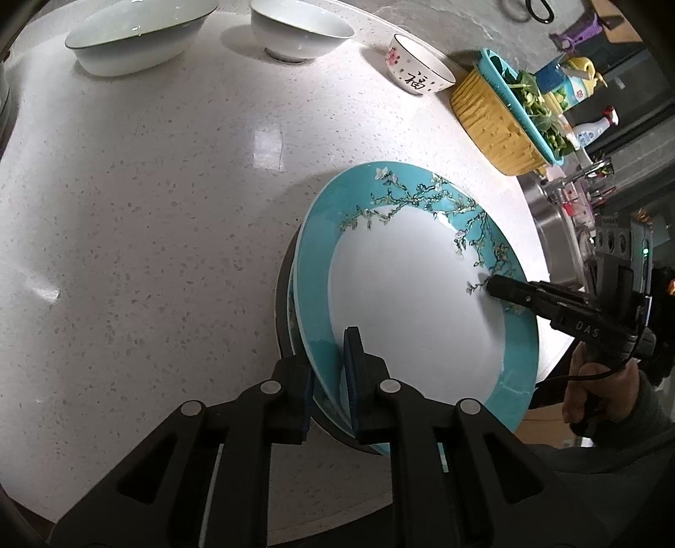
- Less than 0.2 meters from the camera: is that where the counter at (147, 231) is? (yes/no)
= yes
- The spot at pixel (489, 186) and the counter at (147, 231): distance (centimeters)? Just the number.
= 50
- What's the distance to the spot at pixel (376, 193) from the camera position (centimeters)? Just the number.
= 19
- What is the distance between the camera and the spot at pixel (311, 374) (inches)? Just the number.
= 4
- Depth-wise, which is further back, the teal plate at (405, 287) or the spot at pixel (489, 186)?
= spot at pixel (489, 186)
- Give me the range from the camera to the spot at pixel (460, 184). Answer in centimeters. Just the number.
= 33
